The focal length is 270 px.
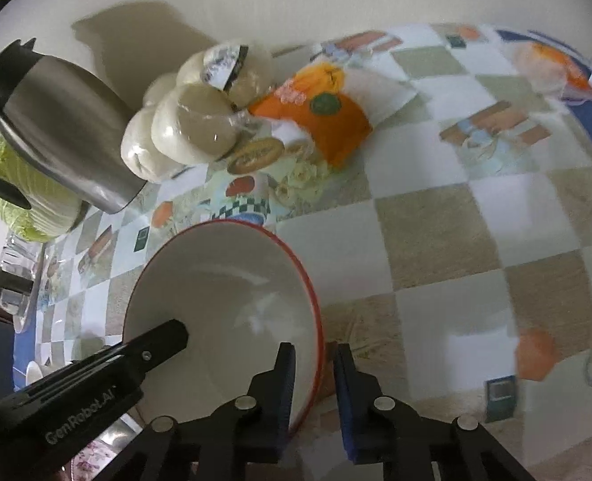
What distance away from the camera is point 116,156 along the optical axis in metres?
0.251

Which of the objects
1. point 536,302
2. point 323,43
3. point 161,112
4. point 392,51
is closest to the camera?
point 536,302

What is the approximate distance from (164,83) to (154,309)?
0.799 ft

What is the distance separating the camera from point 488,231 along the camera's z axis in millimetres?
134

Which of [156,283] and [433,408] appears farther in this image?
[156,283]

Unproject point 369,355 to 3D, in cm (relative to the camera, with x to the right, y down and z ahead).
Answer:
(3.9, 6.1, 13.4)

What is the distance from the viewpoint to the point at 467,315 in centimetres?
12.2

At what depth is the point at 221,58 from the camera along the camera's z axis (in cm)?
20.4

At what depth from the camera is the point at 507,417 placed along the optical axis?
0.090 m

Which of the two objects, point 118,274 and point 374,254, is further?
point 118,274

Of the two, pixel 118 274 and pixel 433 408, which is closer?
pixel 433 408

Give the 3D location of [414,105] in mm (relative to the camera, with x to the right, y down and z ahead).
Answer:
(95, -115, 192)

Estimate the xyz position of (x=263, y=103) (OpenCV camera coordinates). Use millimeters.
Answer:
(-28, -115, 207)

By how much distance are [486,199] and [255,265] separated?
0.146 metres

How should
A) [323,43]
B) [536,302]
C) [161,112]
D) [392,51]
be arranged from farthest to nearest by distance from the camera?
[323,43] → [392,51] → [161,112] → [536,302]

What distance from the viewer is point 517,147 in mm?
146

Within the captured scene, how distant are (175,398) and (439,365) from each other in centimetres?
14.7

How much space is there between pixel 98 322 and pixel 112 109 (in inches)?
9.22

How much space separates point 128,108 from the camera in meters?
0.257

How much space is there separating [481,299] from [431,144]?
113mm

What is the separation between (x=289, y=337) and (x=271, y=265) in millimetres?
41

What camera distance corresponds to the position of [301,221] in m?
0.183

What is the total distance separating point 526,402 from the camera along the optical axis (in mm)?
88
